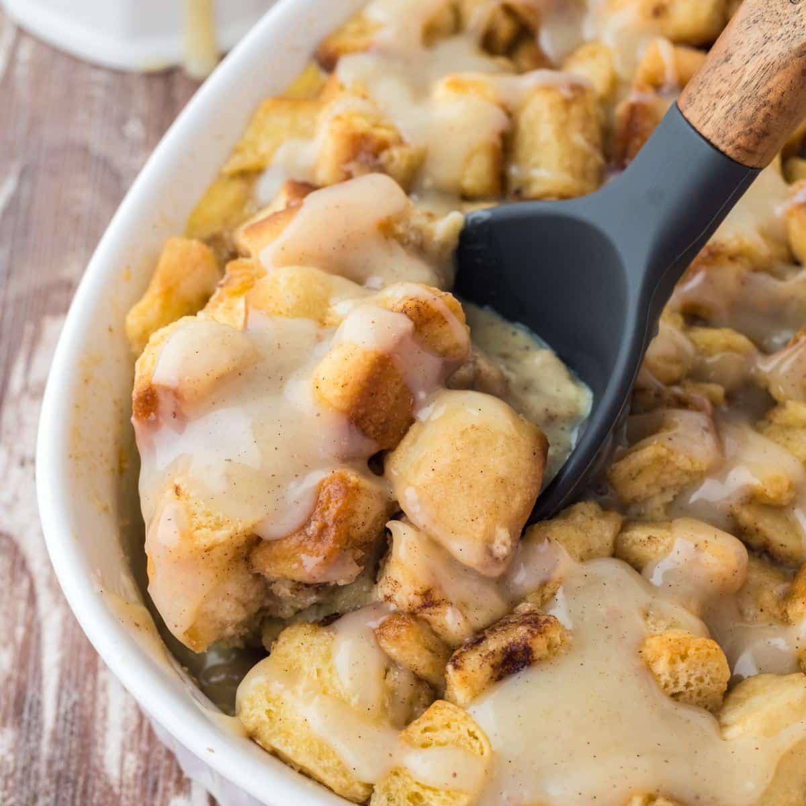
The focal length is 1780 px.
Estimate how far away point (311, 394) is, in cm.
33.6
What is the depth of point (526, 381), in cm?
36.6
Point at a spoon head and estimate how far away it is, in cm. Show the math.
Location: (559, 310)
Edges: (523, 204), (608, 458)
Size in the image = √((608 - 523)² + (458 - 204)²) = 268 px
Actual size ≈ 5.5 cm
Distance = focal length × actual size / size in the image = 1780 × 5.5 / 268 = 36.5 cm
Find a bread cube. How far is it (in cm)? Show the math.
Location: (469, 475)
Edges: (456, 391), (483, 573)
Size in the image = √((483 - 456)² + (573 - 391)²) = 184 px
Actual size ≈ 3.4 cm
Distance = focal length × actual size / size in the image = 1780 × 3.4 / 184 = 32.9 cm
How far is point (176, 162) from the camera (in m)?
0.392
